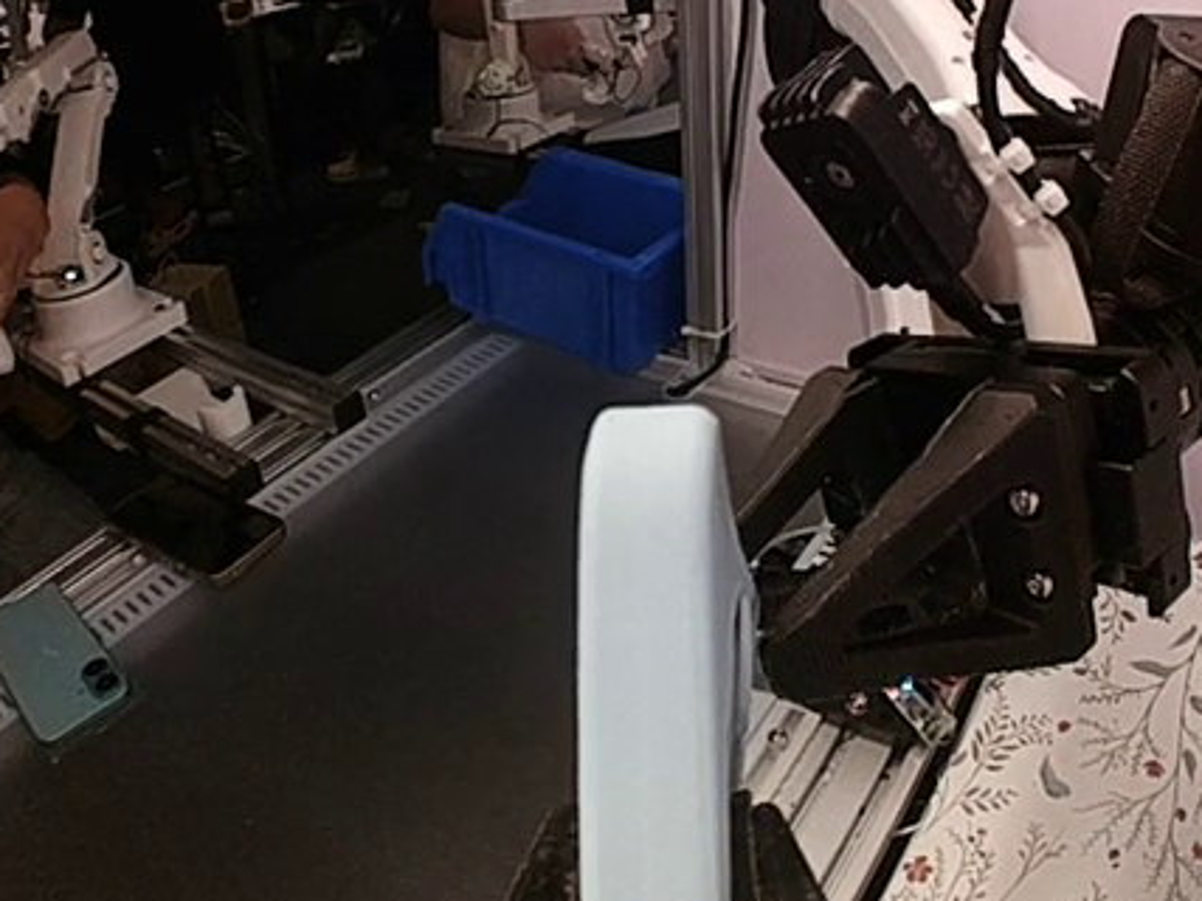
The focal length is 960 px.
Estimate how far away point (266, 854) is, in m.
0.410
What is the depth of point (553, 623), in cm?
55.8
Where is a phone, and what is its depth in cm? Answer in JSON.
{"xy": [63, 679], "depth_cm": 49.6}
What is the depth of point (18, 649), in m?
0.516
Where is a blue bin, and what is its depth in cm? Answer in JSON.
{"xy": [575, 266], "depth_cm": 76.6}
